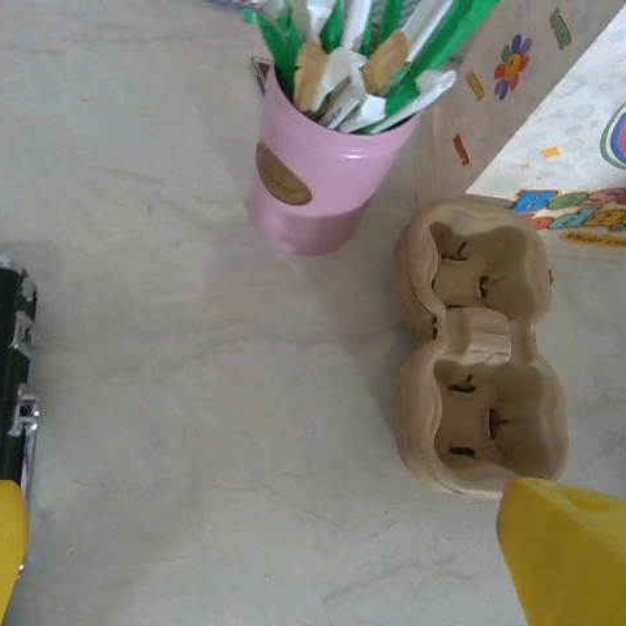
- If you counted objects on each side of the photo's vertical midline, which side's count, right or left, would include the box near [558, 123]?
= right
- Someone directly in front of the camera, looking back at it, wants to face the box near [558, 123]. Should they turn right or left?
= left
